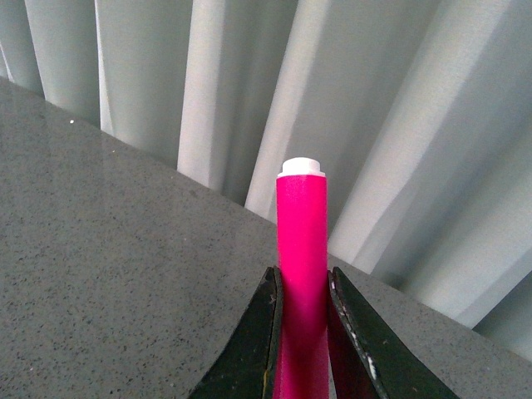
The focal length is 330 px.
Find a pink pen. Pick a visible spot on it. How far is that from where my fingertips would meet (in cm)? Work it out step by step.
Where the fingertips would meet: at (292, 277), depth ≈ 10.0 cm
Pink pen: at (302, 378), depth ≈ 8.9 cm
Ahead = object depth − fingertip depth = 8.9 − 10.0 = -1.1 cm
Right of the fingertips ≈ 0.2 cm
Down from the fingertips ≈ 2.5 cm
Total distance = √(ahead² + right² + down²) = √((-1.1)² + 0.2² + 2.5²) = 2.7 cm
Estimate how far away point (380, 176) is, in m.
0.347
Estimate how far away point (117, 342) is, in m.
0.267
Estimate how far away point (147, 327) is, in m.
0.283
